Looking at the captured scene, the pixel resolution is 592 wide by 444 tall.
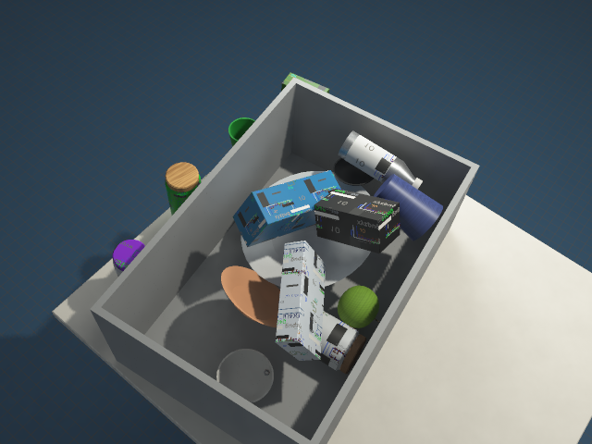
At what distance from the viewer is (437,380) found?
117.6 centimetres

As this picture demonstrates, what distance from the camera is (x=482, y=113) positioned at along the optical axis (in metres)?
2.49

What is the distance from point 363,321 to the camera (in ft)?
3.77

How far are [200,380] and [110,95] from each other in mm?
1767

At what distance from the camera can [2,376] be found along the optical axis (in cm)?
184.2

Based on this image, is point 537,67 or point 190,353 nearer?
point 190,353

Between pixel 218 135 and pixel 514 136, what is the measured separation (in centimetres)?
112.1

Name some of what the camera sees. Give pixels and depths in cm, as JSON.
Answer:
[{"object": "plate", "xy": [252, 294], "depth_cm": 114.0}, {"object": "cup", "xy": [411, 206], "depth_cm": 113.0}, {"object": "box", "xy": [301, 302], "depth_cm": 102.2}]

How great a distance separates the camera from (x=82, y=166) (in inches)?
88.96

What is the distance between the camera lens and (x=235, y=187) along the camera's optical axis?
4.078ft

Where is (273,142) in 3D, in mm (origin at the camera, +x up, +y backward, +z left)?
(162, -1312, 46)

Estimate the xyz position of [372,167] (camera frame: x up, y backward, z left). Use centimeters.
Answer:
(10.1, -119.0, -14.2)

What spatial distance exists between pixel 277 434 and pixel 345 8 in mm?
2252

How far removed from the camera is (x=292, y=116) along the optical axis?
1.34 metres

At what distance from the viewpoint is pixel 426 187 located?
127.9cm

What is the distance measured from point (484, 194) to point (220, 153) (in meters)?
0.96

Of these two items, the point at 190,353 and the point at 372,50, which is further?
the point at 372,50

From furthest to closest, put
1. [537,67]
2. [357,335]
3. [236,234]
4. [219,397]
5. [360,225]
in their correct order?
[537,67] > [236,234] > [357,335] > [360,225] > [219,397]
